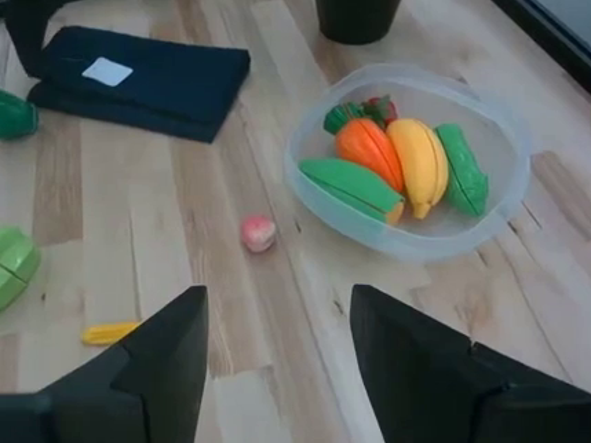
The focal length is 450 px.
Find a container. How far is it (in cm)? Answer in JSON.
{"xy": [434, 99], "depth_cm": 39.4}
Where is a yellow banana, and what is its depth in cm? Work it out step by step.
Position in the image: (412, 138)
Edge pixels: (402, 171), (445, 157)
Size in pixels = √((445 - 402)² + (171 - 157)²) = 45 px
True size ≈ 3.5 cm
Depth = focal length · true size / size in pixels = 450 · 3.5 / 45 = 35.0 cm
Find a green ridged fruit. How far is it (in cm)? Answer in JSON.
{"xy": [467, 180], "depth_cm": 34.3}
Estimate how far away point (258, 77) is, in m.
0.49
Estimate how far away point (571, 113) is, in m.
0.41
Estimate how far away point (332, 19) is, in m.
0.49
